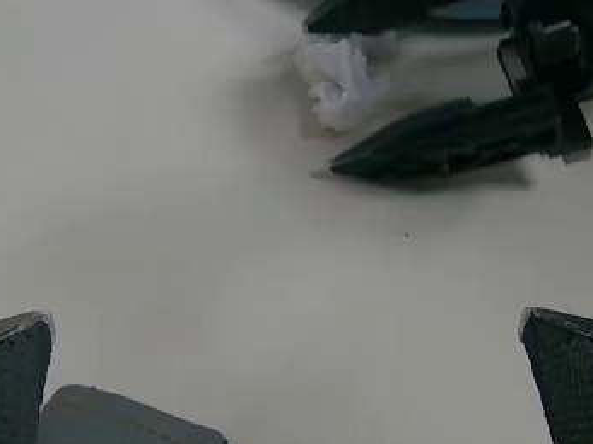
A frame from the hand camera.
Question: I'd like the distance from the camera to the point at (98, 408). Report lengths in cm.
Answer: 14.0 cm.

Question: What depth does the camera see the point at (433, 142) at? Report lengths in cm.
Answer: 23.8 cm.

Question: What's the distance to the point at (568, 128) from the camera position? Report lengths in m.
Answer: 0.235 m.

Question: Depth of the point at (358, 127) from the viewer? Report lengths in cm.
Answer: 27.1 cm.

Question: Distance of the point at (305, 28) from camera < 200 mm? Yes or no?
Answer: No.

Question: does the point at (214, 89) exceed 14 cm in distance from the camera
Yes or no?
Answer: Yes.

